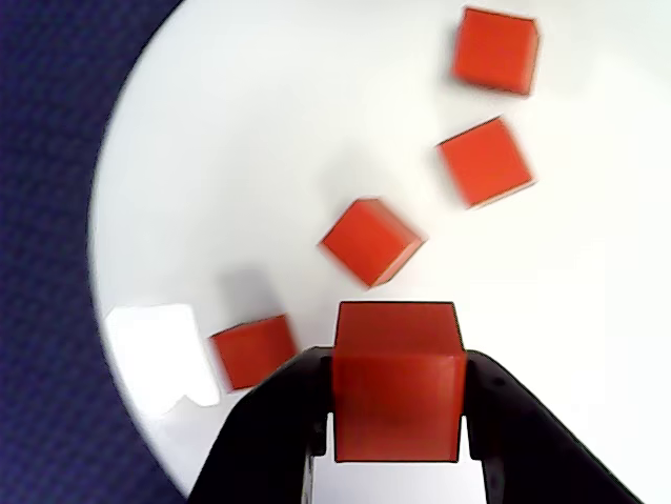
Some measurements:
the spot at pixel <652, 72> camera depth - 16.4 centimetres
the spot at pixel <619, 233> distance from lens - 17.4 centimetres
line length the spot at pixel <140, 302> to the spot at pixel <474, 307> - 14.7 centimetres
less depth (the spot at pixel <519, 221> vs the spot at pixel <140, 302>) - the spot at pixel <519, 221>
the spot at pixel <346, 275> range from camera - 21.2 centimetres
depth of the spot at pixel <474, 307> - 19.5 centimetres
distance from the spot at pixel <555, 340> to the spot at pixel <652, 72> - 10.1 centimetres
the spot at pixel <555, 340> depth (from camera) - 18.5 centimetres
